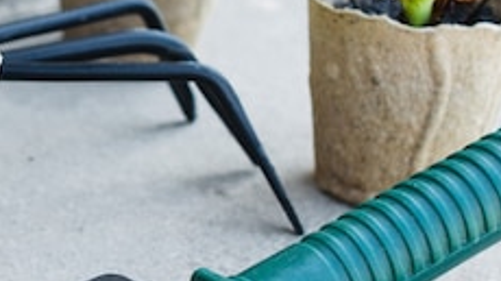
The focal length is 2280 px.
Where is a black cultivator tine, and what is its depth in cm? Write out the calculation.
Pixel: (168, 75)
Opposite edges: (5, 59), (301, 221)
Span in pixels = √((301 - 5)² + (221 - 59)²) = 337 px
True span ≈ 10.5 cm
Distance from the camera = focal length · true span / span in pixels = 2280 · 10.5 / 337 = 71.0 cm
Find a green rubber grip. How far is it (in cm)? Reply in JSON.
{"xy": [412, 231], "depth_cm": 63.9}
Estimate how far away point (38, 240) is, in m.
0.706
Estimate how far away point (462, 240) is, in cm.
64.6
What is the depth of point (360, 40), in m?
0.708
